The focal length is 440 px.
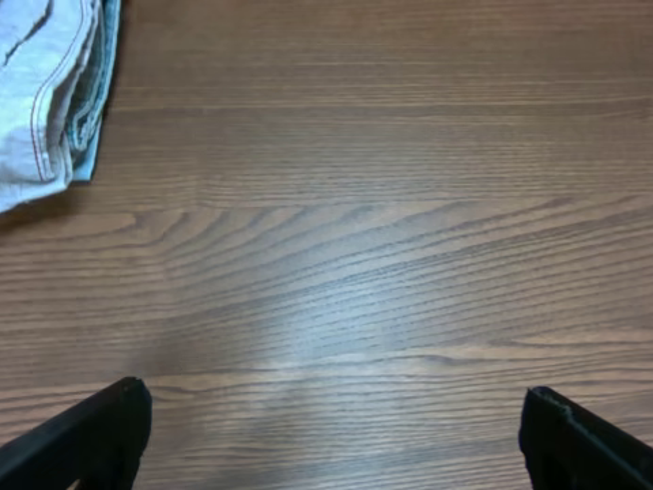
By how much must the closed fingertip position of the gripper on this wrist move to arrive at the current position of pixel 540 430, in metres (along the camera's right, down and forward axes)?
(0.041, 0.003, -0.009)

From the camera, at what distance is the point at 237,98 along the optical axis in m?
0.377

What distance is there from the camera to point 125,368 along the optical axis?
1.030 feet

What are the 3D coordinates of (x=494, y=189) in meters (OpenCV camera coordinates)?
(0.149, -0.049, 0.386)

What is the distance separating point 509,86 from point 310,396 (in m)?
0.335

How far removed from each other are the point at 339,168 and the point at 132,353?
21.3 cm

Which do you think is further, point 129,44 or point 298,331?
point 129,44

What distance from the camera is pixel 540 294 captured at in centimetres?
36.7

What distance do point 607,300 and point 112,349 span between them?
40.1 cm

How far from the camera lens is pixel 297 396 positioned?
0.323m

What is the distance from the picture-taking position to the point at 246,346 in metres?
0.328

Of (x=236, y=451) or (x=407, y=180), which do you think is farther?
(x=407, y=180)

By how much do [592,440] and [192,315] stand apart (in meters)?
0.296

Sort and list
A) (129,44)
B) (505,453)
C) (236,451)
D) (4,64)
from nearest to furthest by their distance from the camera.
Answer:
(4,64) → (236,451) → (505,453) → (129,44)

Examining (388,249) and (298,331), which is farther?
(388,249)

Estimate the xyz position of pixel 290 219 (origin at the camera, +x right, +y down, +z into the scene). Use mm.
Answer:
(-29, -20, 356)

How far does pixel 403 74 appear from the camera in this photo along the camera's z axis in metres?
0.404

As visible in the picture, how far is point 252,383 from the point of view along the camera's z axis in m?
0.322

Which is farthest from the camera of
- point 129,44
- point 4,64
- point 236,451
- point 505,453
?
point 129,44

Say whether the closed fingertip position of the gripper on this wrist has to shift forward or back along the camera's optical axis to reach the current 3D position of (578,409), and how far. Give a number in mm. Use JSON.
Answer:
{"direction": "back", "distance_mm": 17}

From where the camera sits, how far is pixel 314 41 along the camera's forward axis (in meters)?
0.401

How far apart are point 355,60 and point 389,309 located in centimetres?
22.6

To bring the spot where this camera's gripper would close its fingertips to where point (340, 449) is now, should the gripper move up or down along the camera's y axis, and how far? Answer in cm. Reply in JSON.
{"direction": "down", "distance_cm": 11.4}

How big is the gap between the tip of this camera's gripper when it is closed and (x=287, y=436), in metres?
0.245

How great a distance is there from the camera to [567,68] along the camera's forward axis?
43.1 cm

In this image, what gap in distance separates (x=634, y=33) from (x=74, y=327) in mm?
595

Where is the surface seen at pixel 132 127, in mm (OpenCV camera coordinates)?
(-156, -95, 359)
